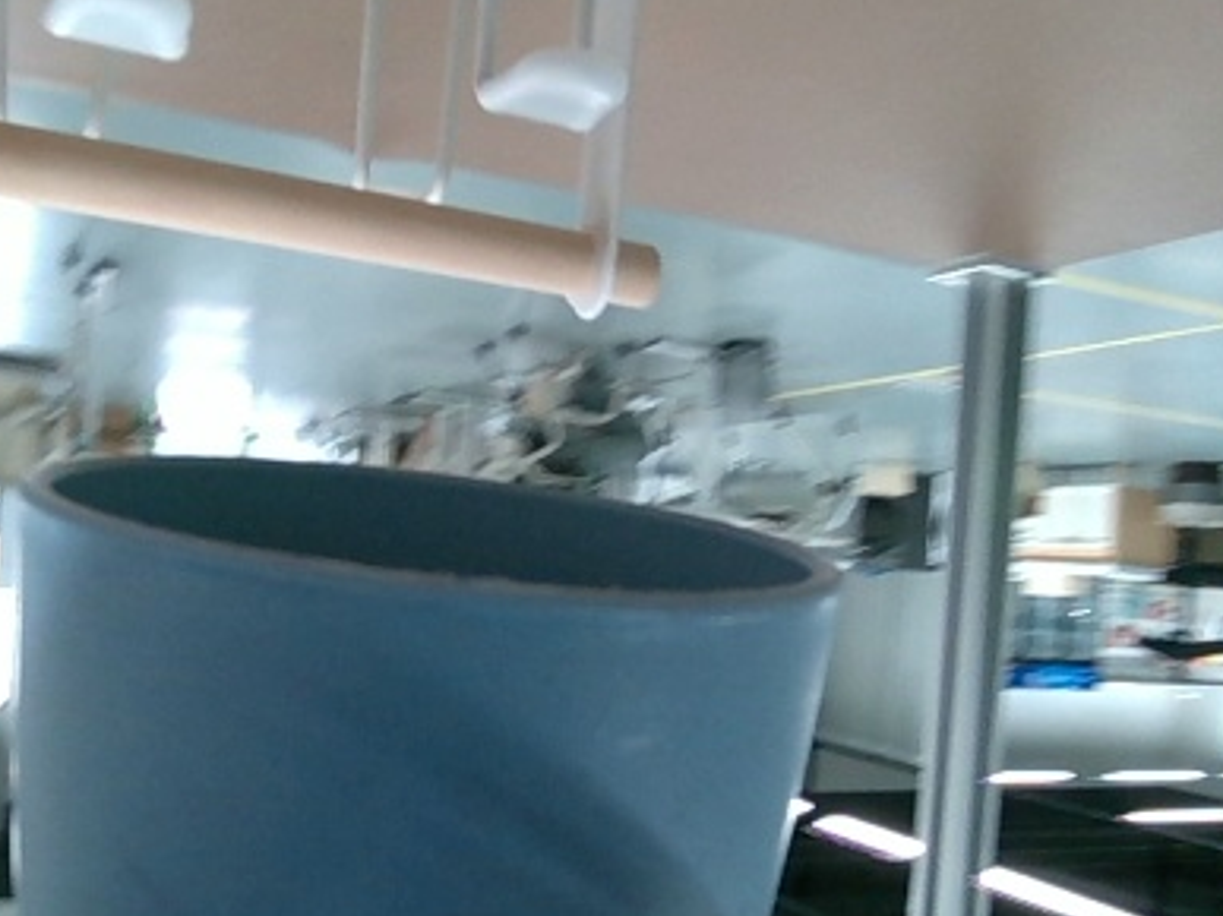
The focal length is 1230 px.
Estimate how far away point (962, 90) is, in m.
0.56
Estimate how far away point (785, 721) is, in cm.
10.0
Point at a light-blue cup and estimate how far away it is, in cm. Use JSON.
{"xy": [412, 765], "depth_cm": 8.6}
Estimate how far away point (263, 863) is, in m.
0.09
